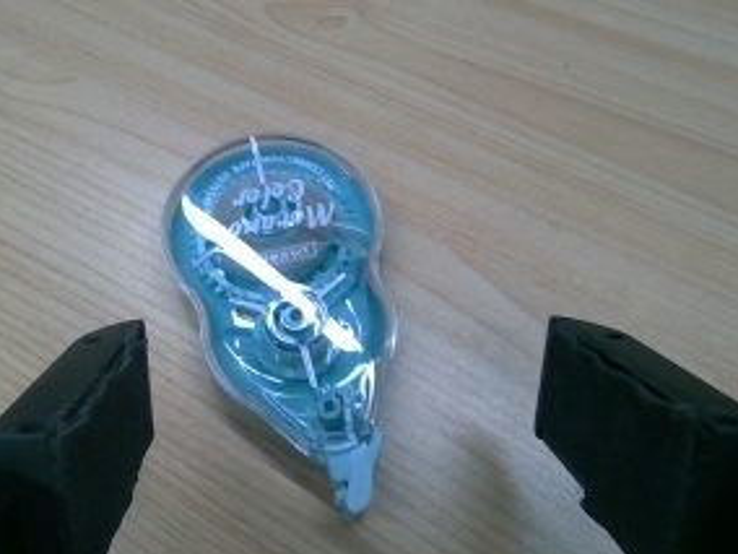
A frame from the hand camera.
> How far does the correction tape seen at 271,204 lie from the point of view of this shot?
About 14 cm
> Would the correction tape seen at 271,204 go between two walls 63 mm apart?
Yes
